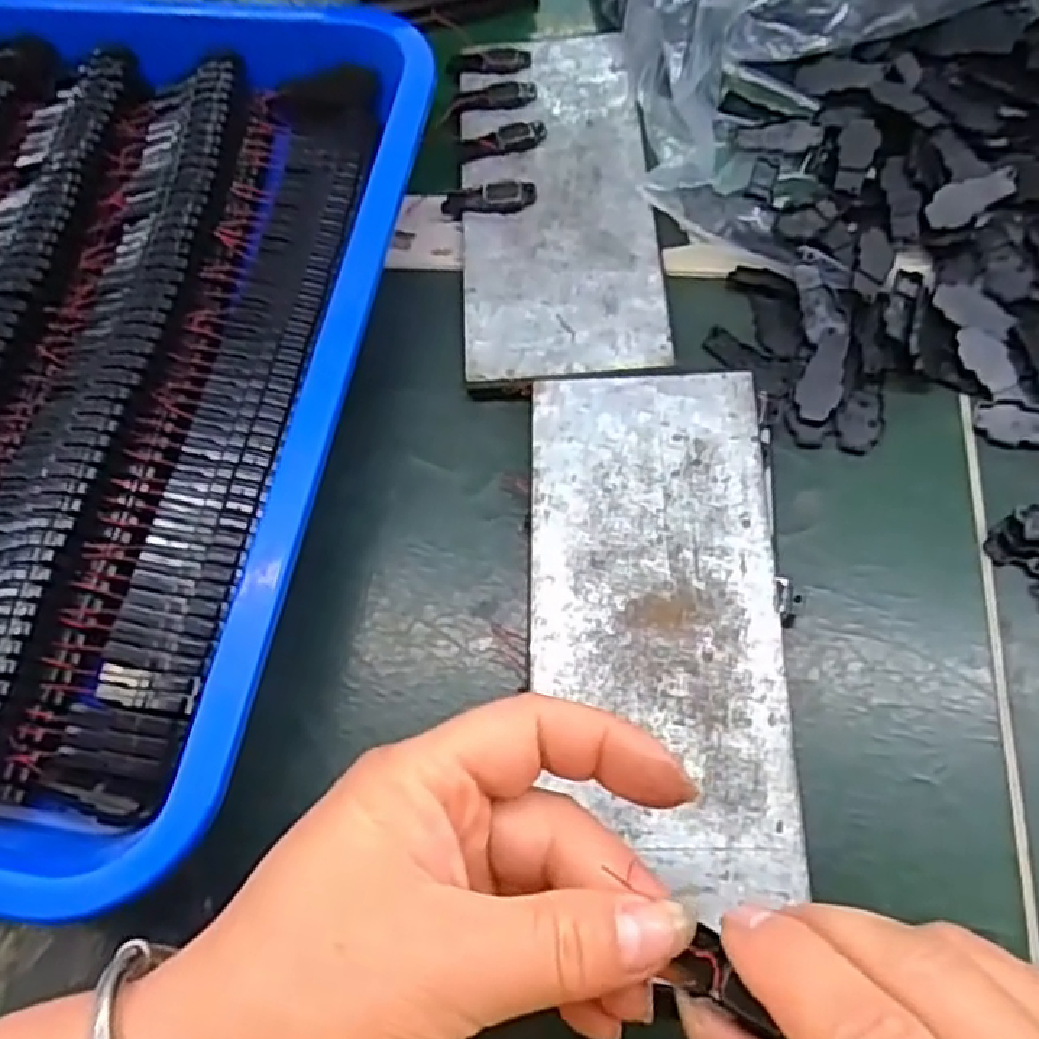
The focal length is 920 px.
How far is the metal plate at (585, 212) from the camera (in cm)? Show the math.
Edge pixels: (531, 42), (569, 375)
Actual size ≈ 14.3 cm
Size in pixels = √((569 - 531)² + (375 - 42)²) = 335 px
Depth = focal length × actual size / size in pixels = 920 × 14.3 / 335 = 39.3 cm
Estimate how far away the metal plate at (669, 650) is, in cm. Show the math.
Edge pixels: (644, 376), (701, 921)
Actual size ≈ 18.0 cm
Size in pixels = √((701 - 644)² + (921 - 376)²) = 548 px
Depth = focal length × actual size / size in pixels = 920 × 18.0 / 548 = 30.2 cm
